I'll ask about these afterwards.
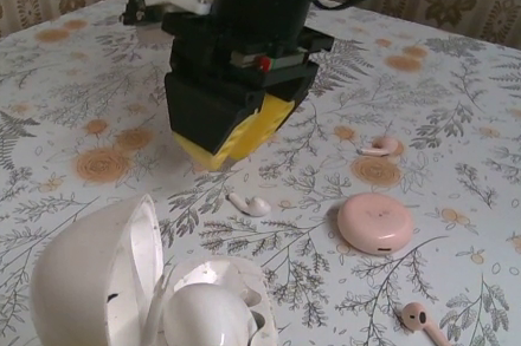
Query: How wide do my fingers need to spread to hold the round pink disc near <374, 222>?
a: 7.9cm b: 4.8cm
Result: b
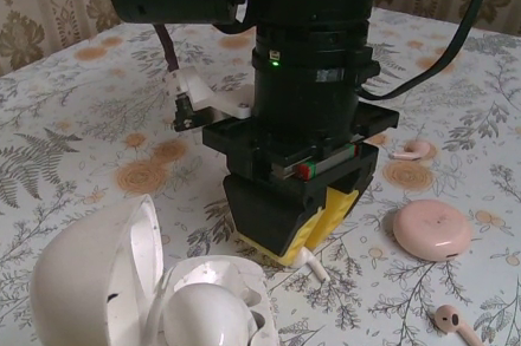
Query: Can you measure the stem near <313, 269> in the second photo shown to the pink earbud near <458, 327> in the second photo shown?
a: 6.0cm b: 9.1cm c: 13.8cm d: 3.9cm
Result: b
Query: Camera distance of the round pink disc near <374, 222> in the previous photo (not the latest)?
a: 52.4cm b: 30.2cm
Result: b
